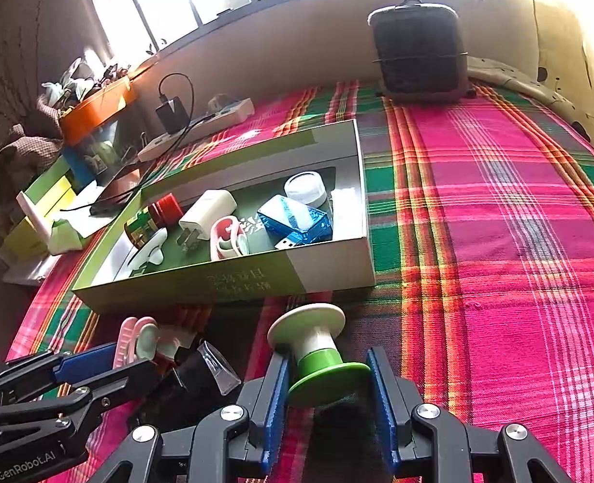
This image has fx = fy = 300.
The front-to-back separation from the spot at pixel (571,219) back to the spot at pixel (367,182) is 9 centimetres.
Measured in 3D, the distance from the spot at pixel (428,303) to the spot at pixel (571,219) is 12 centimetres.
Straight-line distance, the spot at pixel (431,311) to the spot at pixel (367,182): 12 centimetres.
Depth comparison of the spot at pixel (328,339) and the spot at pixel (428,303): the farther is the spot at pixel (428,303).
